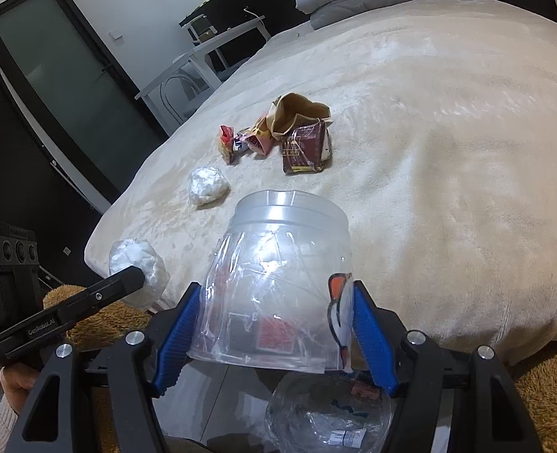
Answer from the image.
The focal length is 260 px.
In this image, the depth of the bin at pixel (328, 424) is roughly 45.5 cm.
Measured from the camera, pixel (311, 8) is 108.1 cm away.
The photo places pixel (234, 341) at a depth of 8.1 cm.
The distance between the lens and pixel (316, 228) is 10.0 cm.
